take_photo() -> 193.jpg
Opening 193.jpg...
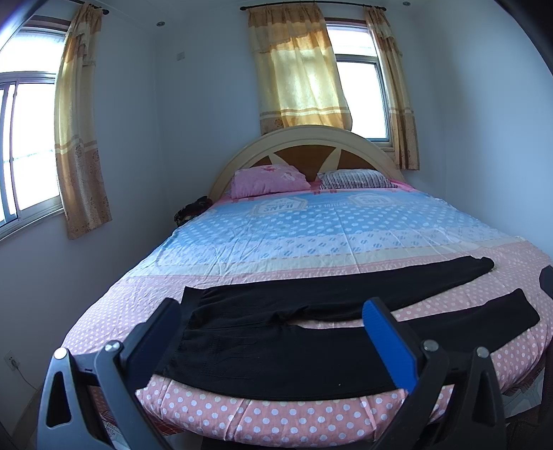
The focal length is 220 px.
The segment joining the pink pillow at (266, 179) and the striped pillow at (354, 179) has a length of 0.69 metres.
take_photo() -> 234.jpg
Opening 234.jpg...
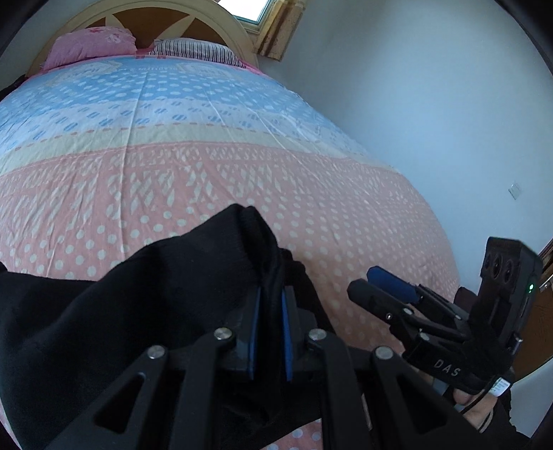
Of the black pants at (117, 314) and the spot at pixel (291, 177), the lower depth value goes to the black pants at (117, 314).
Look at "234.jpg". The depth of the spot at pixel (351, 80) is 1.45 metres.
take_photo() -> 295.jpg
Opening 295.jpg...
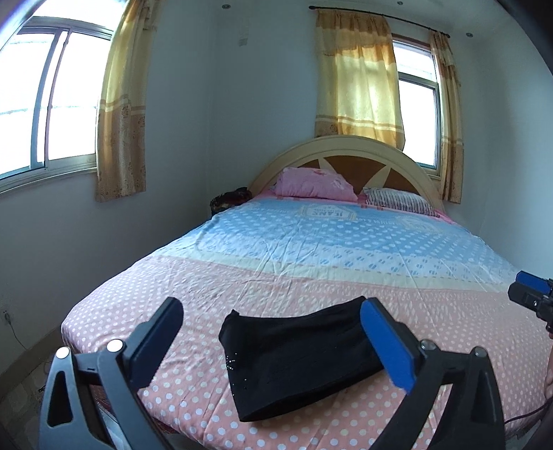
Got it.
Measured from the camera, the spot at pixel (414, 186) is 1.70 metres away.
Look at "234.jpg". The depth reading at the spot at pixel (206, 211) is 0.23 metres.
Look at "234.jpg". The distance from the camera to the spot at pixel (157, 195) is 0.22 metres.
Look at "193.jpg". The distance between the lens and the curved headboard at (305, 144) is 1.87 metres.
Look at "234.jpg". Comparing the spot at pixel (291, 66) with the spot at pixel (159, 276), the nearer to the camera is the spot at pixel (159, 276).
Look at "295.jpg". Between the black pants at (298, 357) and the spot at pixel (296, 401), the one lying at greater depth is the black pants at (298, 357).
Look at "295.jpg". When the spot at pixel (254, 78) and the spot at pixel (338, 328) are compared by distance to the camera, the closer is the spot at pixel (338, 328).
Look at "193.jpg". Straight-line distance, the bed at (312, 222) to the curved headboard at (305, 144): 1.18 metres.
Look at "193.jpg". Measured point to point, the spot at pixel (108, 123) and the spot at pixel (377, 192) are 2.11 metres apart.
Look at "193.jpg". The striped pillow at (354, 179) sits 1.62 metres from the camera.
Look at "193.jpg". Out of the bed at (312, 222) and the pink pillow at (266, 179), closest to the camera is the bed.
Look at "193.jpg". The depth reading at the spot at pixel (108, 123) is 1.21 metres.
